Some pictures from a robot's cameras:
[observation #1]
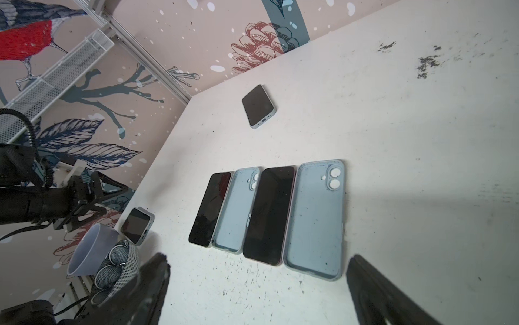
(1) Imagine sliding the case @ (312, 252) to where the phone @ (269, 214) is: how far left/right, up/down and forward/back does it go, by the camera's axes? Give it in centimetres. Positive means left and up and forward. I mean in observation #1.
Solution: 5.3, 2.9, 5.8
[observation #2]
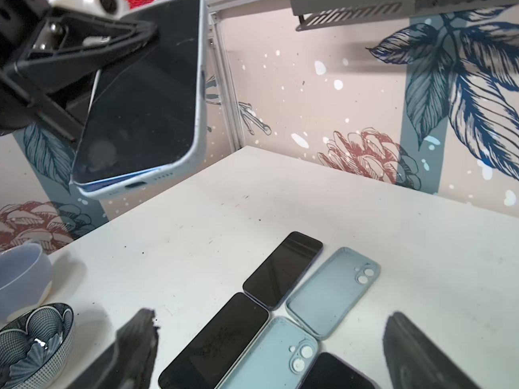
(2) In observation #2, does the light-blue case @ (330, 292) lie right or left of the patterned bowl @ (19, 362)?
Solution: right
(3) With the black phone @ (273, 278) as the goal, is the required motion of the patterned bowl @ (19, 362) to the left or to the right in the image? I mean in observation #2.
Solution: right
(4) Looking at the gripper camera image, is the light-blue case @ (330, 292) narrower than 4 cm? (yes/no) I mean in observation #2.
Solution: No
